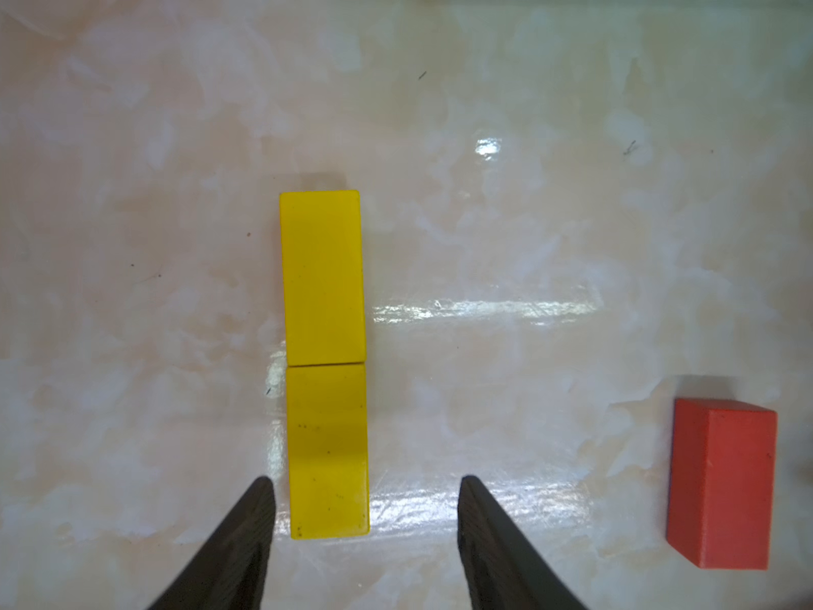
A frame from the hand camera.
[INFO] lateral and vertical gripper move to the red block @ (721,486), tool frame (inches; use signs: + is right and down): [5.4, 1.3]
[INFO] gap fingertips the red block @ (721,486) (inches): 5.7
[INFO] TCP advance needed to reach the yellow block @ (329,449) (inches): 1.1
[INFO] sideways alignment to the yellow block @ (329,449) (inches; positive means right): -0.6
